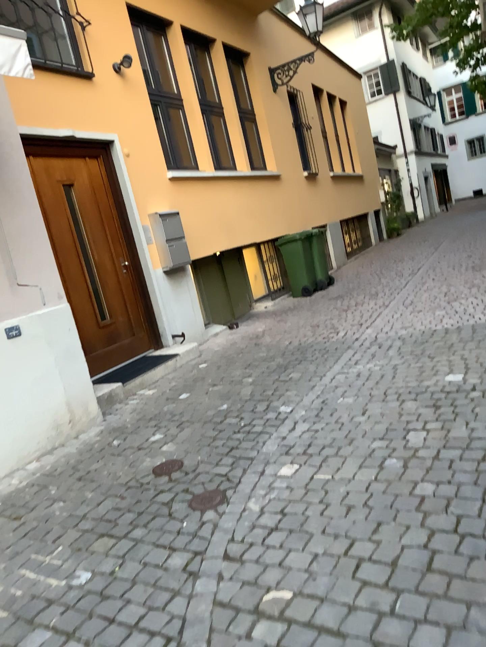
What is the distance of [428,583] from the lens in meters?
1.81

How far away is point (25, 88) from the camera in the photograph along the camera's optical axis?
16.1ft

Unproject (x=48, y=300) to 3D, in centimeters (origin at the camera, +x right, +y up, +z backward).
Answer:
(-144, 12, -398)

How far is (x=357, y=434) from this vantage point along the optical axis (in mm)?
3111

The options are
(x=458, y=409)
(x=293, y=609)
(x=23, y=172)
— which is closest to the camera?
(x=293, y=609)

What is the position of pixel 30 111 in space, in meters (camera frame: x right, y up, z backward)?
(-1.95, 1.89, -4.95)

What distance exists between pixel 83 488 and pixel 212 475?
78cm

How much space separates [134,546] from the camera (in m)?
2.46

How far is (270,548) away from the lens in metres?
2.23

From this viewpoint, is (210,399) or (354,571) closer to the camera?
(354,571)

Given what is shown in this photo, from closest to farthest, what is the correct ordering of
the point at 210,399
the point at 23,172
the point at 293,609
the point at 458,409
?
the point at 293,609 < the point at 458,409 < the point at 23,172 < the point at 210,399

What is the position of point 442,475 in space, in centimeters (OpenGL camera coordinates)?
(91, -72, -243)

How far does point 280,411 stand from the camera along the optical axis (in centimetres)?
382

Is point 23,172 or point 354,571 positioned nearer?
point 354,571

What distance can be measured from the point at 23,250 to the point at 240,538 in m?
2.63

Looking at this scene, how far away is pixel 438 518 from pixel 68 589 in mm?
1549

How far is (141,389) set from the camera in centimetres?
498

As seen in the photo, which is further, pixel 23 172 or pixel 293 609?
pixel 23 172

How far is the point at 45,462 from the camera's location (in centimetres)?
362

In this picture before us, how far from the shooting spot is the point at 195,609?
1984mm

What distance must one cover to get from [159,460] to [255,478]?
0.75 meters

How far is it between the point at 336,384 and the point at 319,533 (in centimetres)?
196

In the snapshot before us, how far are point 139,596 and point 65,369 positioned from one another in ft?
7.45
